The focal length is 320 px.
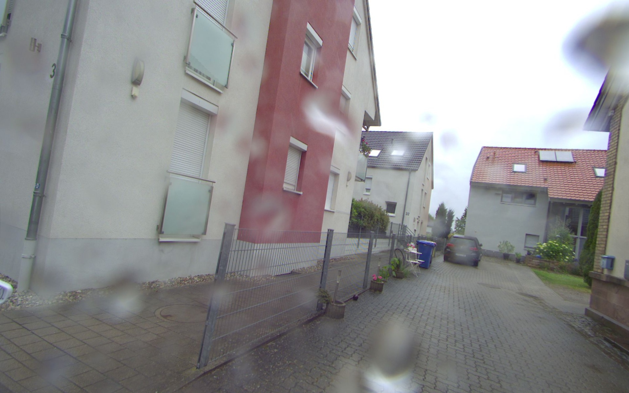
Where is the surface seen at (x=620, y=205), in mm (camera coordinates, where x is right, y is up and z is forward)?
(7363, -6, 7822)

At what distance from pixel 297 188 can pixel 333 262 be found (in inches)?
150

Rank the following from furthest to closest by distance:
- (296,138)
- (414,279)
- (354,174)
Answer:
(354,174), (414,279), (296,138)

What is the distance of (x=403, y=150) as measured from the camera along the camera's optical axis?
90.9ft

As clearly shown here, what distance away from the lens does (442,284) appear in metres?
9.85

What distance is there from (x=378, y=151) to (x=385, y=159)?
1.78 metres

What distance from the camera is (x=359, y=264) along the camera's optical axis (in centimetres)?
678

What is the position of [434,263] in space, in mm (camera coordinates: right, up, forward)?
(5916, -2795, 16058)

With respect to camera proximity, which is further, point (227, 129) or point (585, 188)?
point (585, 188)

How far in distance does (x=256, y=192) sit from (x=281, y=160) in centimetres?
99

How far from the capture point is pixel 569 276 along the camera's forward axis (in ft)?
59.3

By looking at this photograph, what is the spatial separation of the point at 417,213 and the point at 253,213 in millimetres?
22485

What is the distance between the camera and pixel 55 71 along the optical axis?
167 inches

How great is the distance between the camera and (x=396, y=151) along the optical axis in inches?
1103

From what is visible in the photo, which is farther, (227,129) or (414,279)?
(414,279)

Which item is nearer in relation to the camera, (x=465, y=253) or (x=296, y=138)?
(x=296, y=138)

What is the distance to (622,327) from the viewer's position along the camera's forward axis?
22.7 feet

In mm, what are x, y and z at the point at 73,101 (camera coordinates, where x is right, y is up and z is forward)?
(-3137, 1301, 4183)

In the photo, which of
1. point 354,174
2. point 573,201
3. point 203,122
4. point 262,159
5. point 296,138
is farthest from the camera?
point 573,201

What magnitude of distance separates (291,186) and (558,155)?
29103 millimetres

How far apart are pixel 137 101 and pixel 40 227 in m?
2.13

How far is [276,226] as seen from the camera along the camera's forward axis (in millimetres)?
7760

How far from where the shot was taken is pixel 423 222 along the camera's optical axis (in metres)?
30.8
